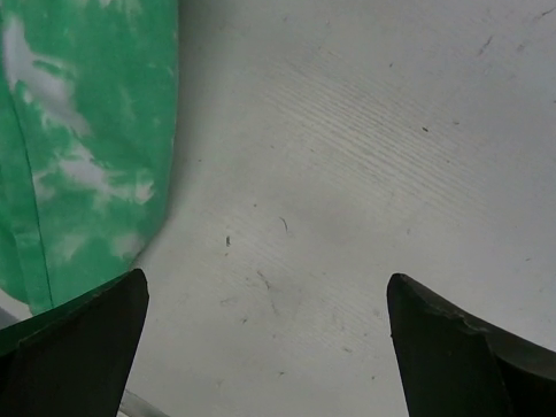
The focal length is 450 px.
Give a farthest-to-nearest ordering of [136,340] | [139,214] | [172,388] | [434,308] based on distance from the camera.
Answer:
[172,388] → [139,214] → [136,340] → [434,308]

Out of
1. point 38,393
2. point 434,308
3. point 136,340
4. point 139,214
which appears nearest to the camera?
point 38,393

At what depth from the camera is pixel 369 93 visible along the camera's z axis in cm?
32.6

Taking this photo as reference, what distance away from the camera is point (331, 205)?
13.16 inches

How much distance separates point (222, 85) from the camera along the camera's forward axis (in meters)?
0.337

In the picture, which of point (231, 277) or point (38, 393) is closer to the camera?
point (38, 393)

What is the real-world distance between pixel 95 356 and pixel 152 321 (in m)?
0.260

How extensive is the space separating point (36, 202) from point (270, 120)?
0.548 ft

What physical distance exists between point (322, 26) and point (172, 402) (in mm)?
313

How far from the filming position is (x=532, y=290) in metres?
0.322

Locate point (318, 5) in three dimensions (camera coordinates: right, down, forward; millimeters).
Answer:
(29, -144, 325)

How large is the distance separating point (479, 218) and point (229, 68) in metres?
0.213

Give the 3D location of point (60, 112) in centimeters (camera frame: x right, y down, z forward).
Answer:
(-13.0, -5.7, 27.2)

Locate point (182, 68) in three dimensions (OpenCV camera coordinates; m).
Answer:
(-0.071, -0.103, 0.339)

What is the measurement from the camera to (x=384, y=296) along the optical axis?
334 mm

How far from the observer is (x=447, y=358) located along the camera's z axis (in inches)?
3.71

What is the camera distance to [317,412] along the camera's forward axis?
0.347m

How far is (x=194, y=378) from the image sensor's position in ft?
1.169

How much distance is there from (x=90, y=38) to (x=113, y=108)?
39 millimetres

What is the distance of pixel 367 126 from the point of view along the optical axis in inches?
12.89

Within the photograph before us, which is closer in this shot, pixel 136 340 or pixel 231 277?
pixel 136 340

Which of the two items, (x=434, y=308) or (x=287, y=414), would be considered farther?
(x=287, y=414)

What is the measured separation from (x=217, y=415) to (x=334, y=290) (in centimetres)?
14.2
